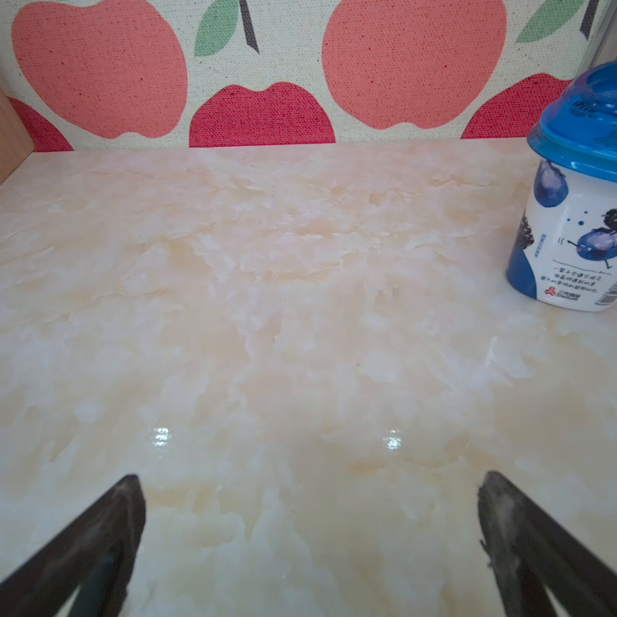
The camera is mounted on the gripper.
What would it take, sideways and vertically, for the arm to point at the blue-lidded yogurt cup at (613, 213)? Right 6.0 inches, then up 1.8 inches.
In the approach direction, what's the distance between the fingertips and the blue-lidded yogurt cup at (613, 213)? 4.4 inches.
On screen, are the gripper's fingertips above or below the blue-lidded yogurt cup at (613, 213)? Below.
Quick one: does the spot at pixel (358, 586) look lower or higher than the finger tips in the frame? Lower.
